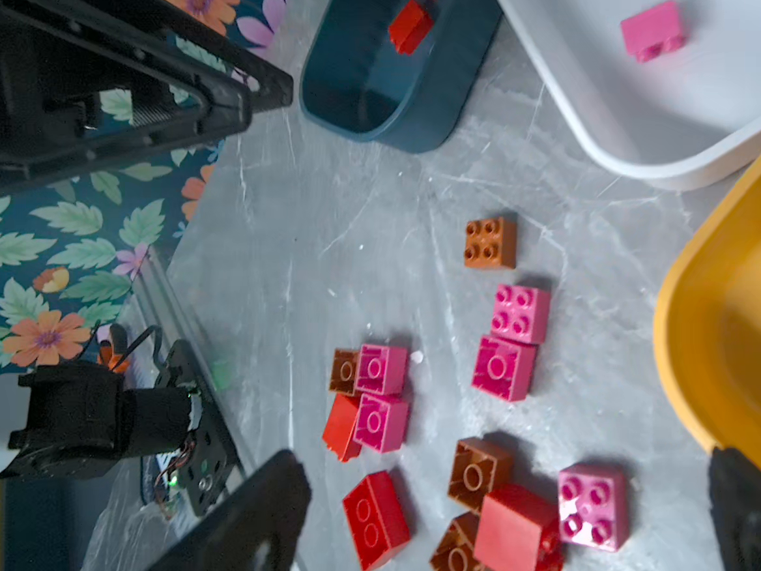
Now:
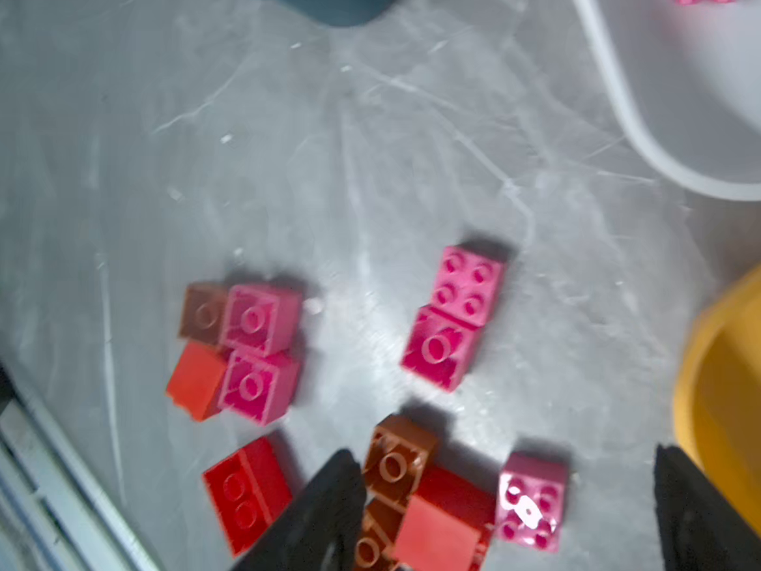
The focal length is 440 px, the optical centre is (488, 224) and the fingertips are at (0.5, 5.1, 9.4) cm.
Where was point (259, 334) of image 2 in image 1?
[378, 378]
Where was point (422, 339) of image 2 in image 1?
[486, 361]
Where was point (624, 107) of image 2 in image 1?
[582, 137]
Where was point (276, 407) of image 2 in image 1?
[391, 439]
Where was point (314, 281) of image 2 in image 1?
[417, 337]
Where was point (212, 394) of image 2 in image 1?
[350, 434]
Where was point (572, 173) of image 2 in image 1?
[591, 209]
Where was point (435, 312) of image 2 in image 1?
[493, 336]
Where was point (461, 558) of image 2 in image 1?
[528, 553]
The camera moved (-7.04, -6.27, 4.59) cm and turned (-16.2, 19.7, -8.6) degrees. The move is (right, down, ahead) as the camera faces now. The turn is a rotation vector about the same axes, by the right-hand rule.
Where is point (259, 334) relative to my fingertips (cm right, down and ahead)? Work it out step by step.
In image 1: (378, 378)
Lens distortion: small
With the camera's turn undone = (378, 378) rotated by (16.2, -19.7, 8.6) degrees = (190, 229)
Disparity in y = 229 - 334 = -105 px
Pixels from centre = 229 - 224 = 5 px
Depth = (focal length * move down - pixels from centre * move ahead) / disparity = (440 * (-6.27) - 5 * 4.59) / (-105) = (-2758.8 - 22.95) / (-105) = -2781.75 / (-105) = 26.5 cm
Right of the camera ≈ -13.9 cm
Down from the camera ≈ 6.2 cm
From the fingertips = (right, down, depth) - fingertips = (-13.9, 6.2, 26.5) - (0.5, 5.1, 9.4) = (-14.4, 1.1, 17.1) cm
Between the fingers? no
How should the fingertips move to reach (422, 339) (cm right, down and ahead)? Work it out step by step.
In image 1: (486, 361)
Lens distortion: small
With the camera's turn undone = (486, 361) rotated by (16.2, -19.7, 8.6) degrees = (319, 223)
Disparity in y = 223 - 339 = -116 px
Pixels from centre = 223 - 224 = -1 px
Depth = (focal length * move down - pixels from centre * move ahead) / disparity = (440 * (-6.27) - (-1) * 4.59) / (-116) = (-2758.8 - (-4.59)) / (-116) = -2754.21 / (-116) = 23.7 cm
Right of the camera ≈ -3.6 cm
Down from the camera ≈ 5.8 cm
From the fingertips = (right, down, depth) - fingertips = (-3.6, 5.8, 23.7) - (0.5, 5.1, 9.4) = (-4.1, 0.7, 14.3) cm
Between the fingers? no
